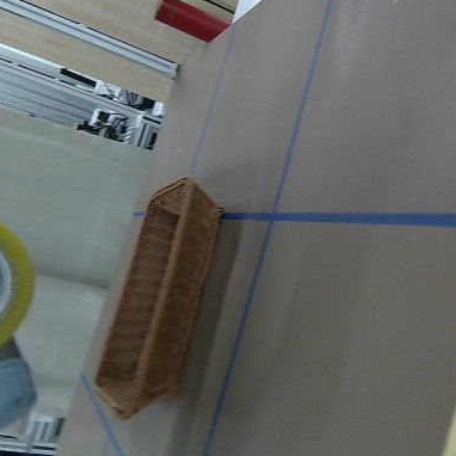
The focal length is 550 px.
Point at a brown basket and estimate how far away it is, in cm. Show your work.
Location: (165, 303)
Edge pixels: (127, 417), (190, 178)
Size in the image = √((190 − 127)² + (417 − 178)²) = 247 px
Real size ≈ 32.7 cm
Depth = focal length × real size ÷ size in the image = 550 × 32.7 ÷ 247 = 72.8 cm
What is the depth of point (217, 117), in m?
0.992
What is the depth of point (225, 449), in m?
0.605
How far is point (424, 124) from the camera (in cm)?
46.8
